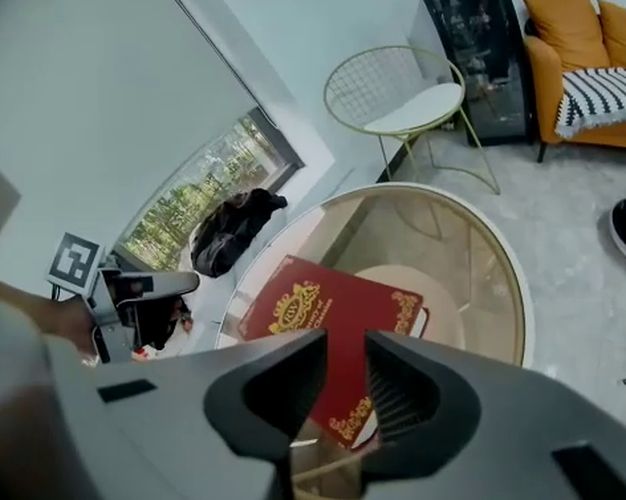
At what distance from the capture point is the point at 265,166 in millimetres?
1170

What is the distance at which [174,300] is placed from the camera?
0.795 ft

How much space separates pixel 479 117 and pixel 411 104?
532 mm

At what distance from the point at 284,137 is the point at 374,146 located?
485 mm

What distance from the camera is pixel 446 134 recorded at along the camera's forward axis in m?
1.034

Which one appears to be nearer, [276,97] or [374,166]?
[276,97]

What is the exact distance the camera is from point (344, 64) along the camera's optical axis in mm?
655

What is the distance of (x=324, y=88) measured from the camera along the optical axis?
2.328 ft

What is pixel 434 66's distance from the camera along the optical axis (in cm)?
82.8

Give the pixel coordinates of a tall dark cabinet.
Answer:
(471, 37)

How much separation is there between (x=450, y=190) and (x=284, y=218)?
0.779m

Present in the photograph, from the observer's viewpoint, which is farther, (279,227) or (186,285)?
(279,227)

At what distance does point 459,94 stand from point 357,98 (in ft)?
1.646

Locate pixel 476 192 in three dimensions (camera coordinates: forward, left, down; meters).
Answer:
(0.680, -0.719, -0.248)

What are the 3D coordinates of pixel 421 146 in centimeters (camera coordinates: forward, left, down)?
(113.1, -72.4, -71.3)

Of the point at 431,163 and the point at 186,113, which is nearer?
the point at 186,113

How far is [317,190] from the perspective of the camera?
825 mm

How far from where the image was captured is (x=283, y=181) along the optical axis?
103.7 centimetres
